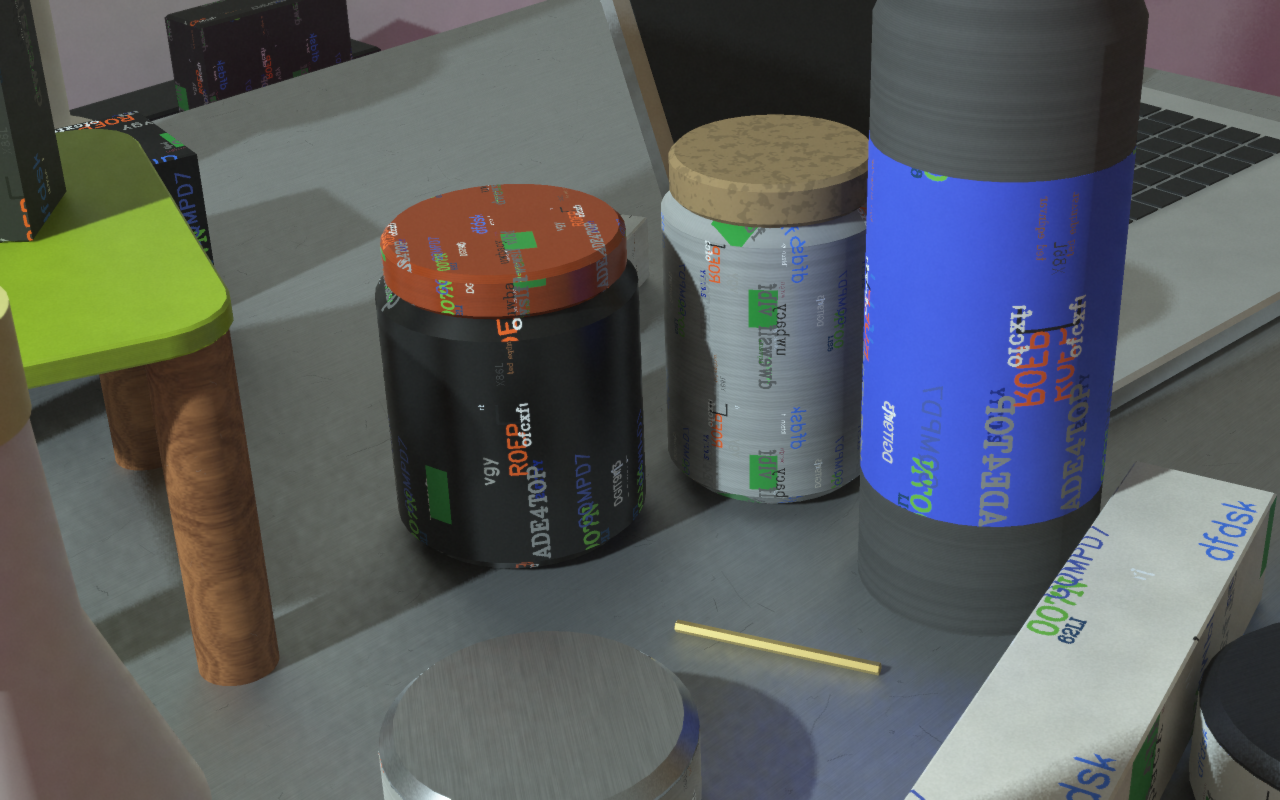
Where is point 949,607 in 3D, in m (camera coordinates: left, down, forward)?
(-0.095, 0.064, 0.571)

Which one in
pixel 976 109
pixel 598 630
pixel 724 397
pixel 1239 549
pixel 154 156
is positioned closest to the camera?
pixel 976 109

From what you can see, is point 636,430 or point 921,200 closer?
point 921,200

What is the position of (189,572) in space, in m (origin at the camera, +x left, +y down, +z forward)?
(0.133, 0.051, 0.547)

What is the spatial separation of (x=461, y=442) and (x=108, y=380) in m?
0.156

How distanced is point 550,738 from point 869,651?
0.422ft

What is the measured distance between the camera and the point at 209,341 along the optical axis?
509mm

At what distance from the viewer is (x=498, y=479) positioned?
0.593 m

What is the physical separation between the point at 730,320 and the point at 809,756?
154 mm

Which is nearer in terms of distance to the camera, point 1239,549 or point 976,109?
point 976,109

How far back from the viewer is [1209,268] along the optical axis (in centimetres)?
77.8

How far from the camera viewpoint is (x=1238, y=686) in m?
0.490

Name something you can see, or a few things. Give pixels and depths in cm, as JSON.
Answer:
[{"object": "jar", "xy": [512, 373], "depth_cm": 57.5}]

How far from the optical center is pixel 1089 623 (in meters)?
0.510

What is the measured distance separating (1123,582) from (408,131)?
1.873ft

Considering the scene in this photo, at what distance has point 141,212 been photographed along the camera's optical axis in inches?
22.71

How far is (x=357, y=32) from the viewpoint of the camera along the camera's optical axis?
2.876 m

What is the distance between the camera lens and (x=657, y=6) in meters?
0.811
